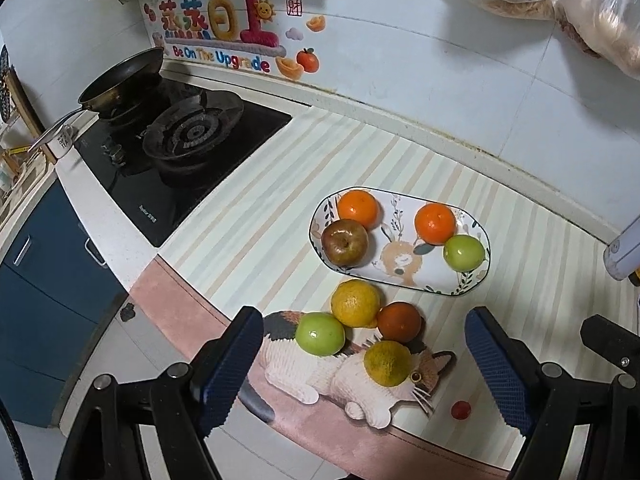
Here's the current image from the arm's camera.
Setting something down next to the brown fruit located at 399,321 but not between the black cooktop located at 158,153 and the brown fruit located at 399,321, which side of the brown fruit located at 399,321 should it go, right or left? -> right
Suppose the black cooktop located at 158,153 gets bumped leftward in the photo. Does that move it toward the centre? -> no
